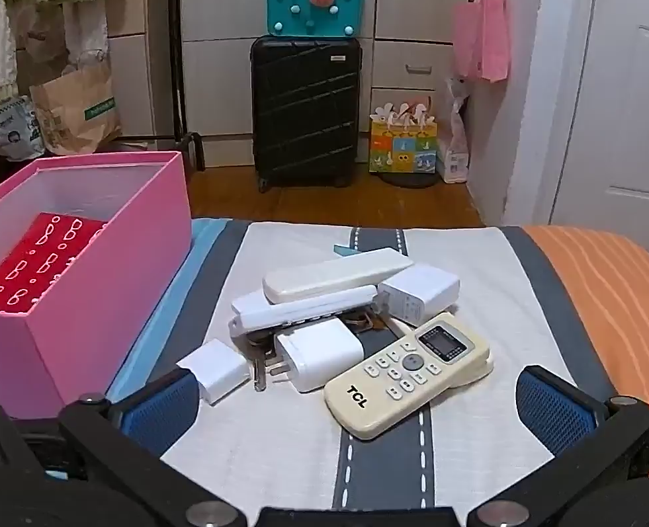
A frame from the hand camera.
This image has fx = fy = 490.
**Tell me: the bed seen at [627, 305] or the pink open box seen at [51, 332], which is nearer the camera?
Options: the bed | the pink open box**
the pink open box

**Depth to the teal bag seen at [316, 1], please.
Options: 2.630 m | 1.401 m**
1.401 m

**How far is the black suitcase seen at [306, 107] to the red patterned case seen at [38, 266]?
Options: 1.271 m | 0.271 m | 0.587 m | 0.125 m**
1.271 m

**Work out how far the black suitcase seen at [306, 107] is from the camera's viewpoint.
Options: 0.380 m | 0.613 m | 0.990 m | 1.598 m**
1.598 m

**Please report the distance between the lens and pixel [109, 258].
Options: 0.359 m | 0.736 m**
0.359 m

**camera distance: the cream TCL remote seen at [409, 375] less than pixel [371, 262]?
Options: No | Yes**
Yes

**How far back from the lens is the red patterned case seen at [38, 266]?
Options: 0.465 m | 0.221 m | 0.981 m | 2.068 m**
0.465 m

